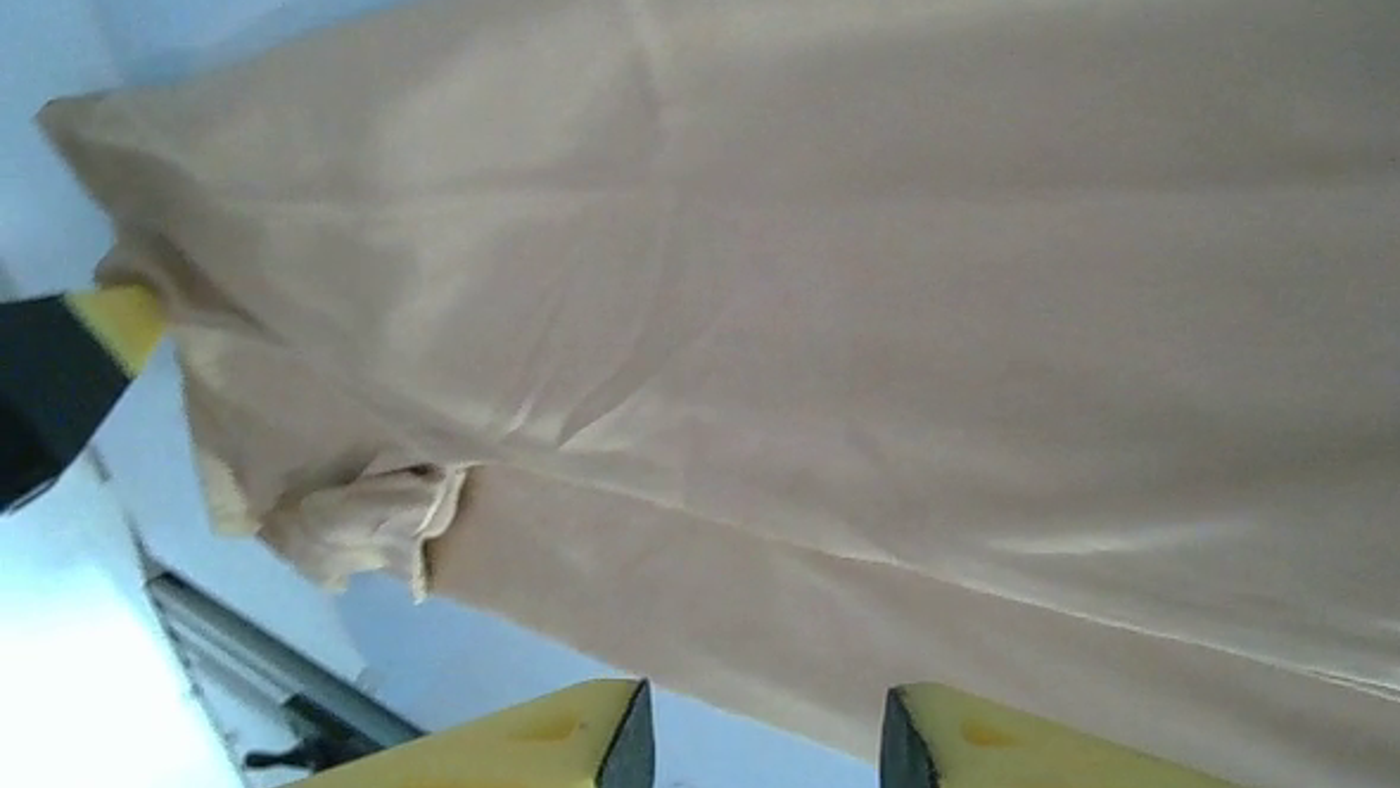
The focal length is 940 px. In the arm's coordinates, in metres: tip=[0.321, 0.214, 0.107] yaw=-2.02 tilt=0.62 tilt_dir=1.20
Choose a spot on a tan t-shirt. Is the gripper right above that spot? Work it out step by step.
Tan t-shirt: at (950, 248)
Going straight down, the gripper lands at: (1082, 373)
Gap right in the image: about -0.026 m
Gap up in the image: about 0.017 m
Image right, in the arm's axes = (cos(yaw), sin(yaw)) = (cos(-2.02), sin(-2.02)) = (-0.434, -0.901)
Image up, in the arm's axes = (-sin(yaw), cos(yaw)) = (0.901, -0.434)
Move = gap right * image right + gap up * image up = -0.026 * (-0.434, -0.901) + 0.017 * (0.901, -0.434) = (0.027, 0.016) m
New position = tip + move = (0.321, 0.214) + (0.027, 0.016) = (0.348, 0.230) m
Length of the move = sqrt(0.027^2 + 0.016^2) = 0.031 m
Lined up (within 0.02 m)? 0.031 >= 0.02, so no
